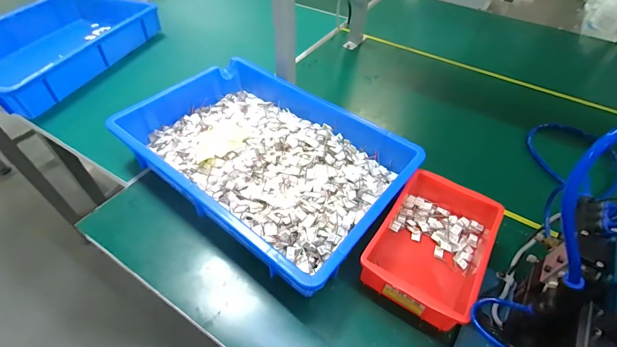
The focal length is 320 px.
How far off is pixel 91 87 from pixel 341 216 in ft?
2.115

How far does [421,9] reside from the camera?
1141 mm

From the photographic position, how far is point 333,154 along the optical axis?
560 millimetres

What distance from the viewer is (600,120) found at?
60.8cm

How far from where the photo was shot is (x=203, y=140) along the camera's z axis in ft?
1.867

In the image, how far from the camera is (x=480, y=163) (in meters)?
0.748

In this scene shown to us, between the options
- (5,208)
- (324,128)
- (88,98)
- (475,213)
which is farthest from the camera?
(5,208)

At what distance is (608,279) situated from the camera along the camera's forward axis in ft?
0.879

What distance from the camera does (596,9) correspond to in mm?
1021

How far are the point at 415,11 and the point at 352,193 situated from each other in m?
0.935

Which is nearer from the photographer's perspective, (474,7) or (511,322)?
(511,322)

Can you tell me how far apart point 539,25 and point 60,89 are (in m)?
1.337

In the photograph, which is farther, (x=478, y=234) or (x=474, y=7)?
(x=474, y=7)

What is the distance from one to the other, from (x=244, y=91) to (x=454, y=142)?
518 millimetres

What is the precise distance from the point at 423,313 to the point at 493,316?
3.16 inches

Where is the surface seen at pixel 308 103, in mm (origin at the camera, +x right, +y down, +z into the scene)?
(-1, -132, 607)

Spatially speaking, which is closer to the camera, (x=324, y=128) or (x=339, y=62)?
(x=324, y=128)

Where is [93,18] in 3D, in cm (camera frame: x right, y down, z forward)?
(-60.4, -43.6, 90.3)

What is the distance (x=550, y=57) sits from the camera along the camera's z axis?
1.081 meters

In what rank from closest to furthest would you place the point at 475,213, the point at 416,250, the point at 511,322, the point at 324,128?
the point at 511,322 < the point at 416,250 < the point at 475,213 < the point at 324,128

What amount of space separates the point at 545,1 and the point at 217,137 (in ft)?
4.152

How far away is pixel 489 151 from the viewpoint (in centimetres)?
74.3

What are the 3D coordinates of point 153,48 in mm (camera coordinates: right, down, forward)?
(-413, -334, 860)
